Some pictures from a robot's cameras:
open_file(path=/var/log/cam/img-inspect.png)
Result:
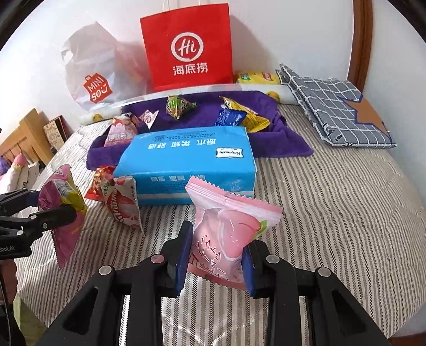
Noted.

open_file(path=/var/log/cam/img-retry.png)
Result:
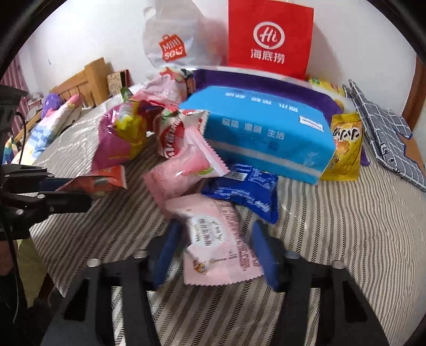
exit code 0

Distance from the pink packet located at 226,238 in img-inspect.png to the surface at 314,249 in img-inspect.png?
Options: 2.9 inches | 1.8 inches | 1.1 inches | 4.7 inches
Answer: 4.7 inches
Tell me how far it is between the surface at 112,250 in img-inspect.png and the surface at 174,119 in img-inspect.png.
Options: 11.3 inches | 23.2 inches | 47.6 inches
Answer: 11.3 inches
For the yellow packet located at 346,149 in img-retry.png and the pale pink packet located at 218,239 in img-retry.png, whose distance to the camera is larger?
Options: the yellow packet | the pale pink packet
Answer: the yellow packet
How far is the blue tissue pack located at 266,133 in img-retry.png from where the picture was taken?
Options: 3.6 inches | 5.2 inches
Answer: 5.2 inches
